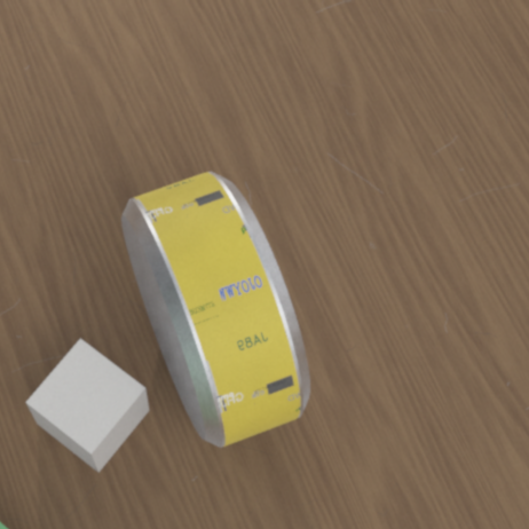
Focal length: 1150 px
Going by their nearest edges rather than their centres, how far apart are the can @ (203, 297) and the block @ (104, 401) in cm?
1.1

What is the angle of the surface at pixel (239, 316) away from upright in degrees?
63

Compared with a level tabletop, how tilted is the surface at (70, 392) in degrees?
0

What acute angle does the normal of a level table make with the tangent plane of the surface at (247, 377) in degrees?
41

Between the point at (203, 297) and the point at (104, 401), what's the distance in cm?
6.6

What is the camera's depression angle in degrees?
67

